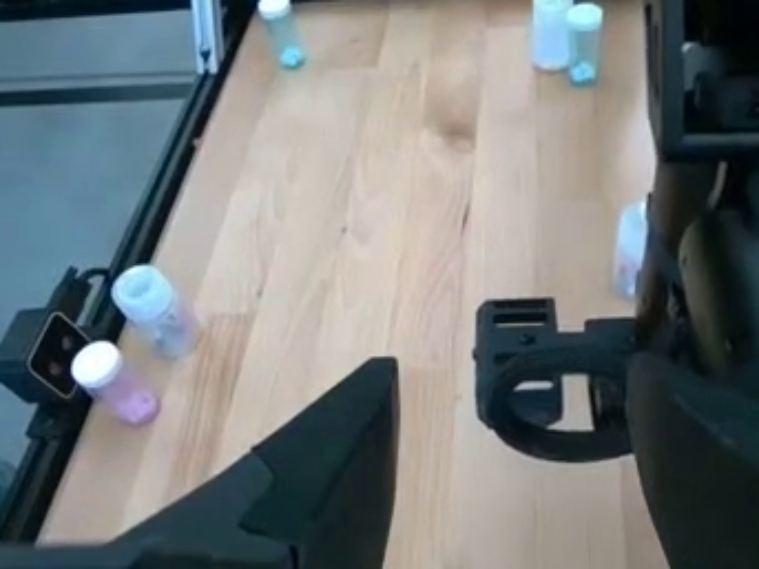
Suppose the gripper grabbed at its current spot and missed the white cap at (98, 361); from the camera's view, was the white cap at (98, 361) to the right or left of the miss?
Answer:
Left
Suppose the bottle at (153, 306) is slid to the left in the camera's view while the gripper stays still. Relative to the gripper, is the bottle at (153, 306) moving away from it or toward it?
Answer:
Away from it
